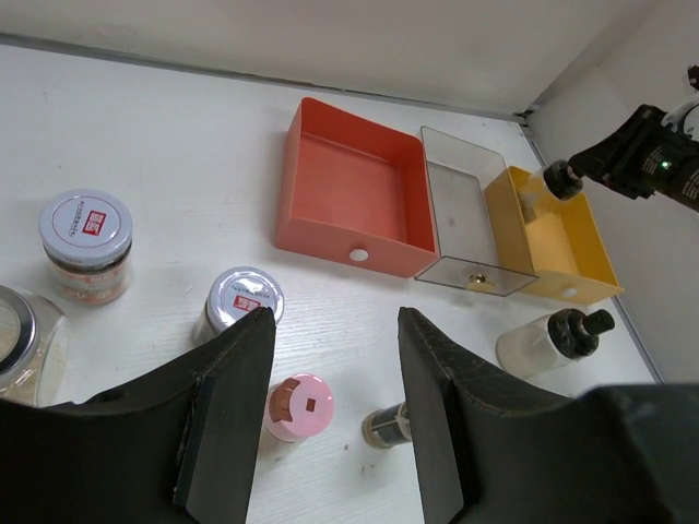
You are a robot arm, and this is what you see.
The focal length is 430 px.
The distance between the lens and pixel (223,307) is 33.3 centimetres.
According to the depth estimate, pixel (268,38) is 56.9 centimetres from the camera.
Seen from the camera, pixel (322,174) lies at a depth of 56.9 centimetres.
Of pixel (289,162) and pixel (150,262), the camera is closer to pixel (150,262).
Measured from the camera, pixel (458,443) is 6.7 centimetres away.
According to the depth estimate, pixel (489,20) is 65.7 centimetres from the camera.
